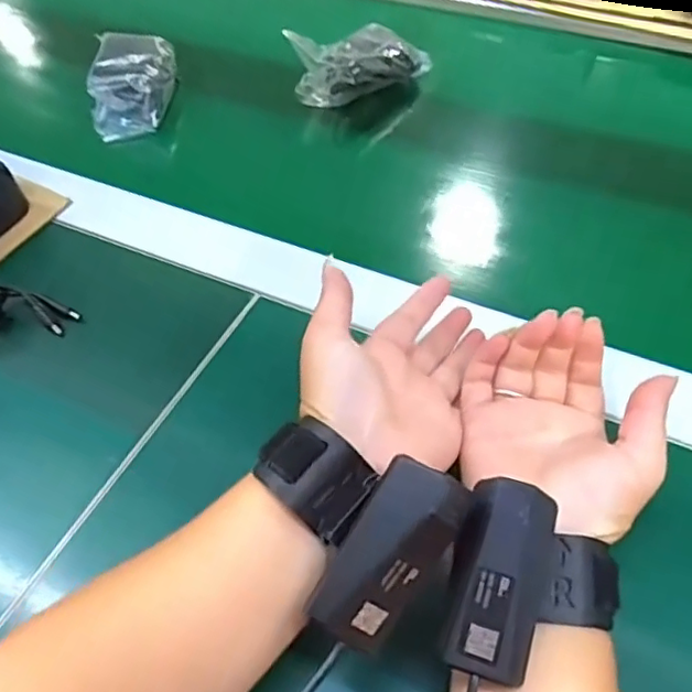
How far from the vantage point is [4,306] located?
44.2cm

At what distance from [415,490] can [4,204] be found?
15.96 inches

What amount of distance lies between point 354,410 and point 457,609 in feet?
0.283

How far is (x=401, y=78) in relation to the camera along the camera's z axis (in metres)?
0.602

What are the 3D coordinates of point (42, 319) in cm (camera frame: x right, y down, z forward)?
(-20.1, -1.8, 43.8)

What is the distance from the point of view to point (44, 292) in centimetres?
44.8

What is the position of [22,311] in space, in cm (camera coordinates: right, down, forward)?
(-21.6, -2.3, 44.1)

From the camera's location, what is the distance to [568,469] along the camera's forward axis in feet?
0.970

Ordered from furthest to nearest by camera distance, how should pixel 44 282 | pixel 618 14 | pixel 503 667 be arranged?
pixel 618 14
pixel 44 282
pixel 503 667

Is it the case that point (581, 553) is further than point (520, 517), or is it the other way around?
point (581, 553)

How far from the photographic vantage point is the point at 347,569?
238 millimetres

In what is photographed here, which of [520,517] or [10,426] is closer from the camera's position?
[520,517]

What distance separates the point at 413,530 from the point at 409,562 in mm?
12

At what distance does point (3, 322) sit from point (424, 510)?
33.5 cm

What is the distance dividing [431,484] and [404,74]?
0.471 meters

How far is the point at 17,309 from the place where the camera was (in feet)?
1.452

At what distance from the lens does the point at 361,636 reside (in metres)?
0.236

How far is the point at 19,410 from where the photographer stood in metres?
0.417

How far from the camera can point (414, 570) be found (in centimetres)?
23.6

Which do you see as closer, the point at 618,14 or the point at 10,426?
the point at 10,426

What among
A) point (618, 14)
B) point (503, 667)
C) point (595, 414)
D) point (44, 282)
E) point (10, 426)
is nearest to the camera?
point (503, 667)

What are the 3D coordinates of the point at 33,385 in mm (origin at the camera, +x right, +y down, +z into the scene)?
(-200, 25, 424)

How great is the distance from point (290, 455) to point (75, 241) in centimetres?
30.8
